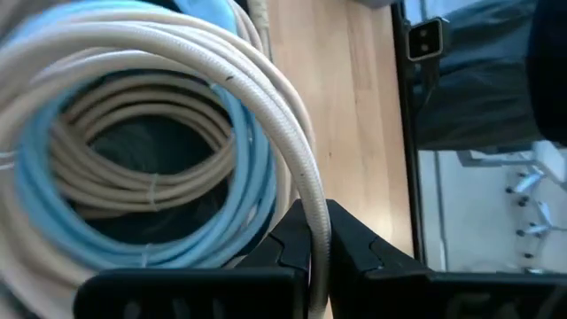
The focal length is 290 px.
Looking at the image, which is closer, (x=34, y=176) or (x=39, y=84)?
(x=39, y=84)

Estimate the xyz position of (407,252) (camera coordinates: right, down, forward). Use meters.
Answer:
(0.169, 0.125, 0.397)

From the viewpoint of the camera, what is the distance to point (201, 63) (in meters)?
0.081

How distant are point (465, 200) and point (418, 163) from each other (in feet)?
7.497

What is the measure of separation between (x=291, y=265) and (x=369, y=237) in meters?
0.025

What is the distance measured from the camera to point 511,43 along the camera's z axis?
2.139 feet

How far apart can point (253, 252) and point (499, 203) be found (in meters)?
3.354

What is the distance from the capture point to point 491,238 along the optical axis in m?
2.578

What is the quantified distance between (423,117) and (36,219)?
0.430m

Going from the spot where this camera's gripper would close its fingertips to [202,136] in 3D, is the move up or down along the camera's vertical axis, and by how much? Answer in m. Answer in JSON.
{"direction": "up", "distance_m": 0.037}

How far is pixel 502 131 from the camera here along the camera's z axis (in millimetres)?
691

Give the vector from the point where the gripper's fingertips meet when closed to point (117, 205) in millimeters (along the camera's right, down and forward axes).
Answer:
(-109, 6, 56)

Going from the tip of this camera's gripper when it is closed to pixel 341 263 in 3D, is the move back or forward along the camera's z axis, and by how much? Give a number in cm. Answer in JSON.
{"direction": "back", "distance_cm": 3.9}

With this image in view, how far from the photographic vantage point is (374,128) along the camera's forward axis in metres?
0.357

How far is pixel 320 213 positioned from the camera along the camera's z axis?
0.080 metres

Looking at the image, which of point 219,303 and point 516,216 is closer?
point 219,303

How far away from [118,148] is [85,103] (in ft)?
0.104

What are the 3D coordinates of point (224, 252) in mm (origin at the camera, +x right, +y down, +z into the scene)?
(-33, 49, 155)

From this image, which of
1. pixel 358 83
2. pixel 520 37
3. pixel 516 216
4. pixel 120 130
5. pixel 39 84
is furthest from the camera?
pixel 516 216

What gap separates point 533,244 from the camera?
3069mm

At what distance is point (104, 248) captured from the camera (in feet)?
0.494

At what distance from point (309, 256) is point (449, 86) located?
821 mm

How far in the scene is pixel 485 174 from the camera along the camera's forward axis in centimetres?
253.4

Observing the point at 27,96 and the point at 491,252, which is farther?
the point at 491,252

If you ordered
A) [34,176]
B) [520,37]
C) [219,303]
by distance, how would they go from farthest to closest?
[520,37]
[34,176]
[219,303]

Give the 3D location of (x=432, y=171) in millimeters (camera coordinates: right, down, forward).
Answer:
(1028, 63, 2003)

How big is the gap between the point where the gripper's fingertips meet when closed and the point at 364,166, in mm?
251
